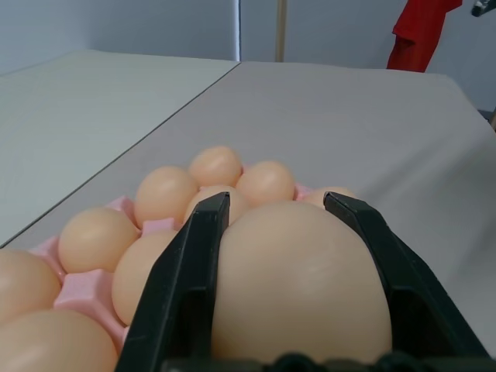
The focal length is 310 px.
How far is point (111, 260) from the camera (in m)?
0.15
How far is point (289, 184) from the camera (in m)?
0.20
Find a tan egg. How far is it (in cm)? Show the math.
Location: (300, 287)
Edge pixels: (217, 282), (380, 282)
Size in pixels = 380 - 217 = 163 px
Physical size ≈ 3.5 cm
Depth = focal length * physical size / size in pixels = 310 * 3.5 / 163 = 6.7 cm
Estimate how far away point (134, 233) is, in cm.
16.1
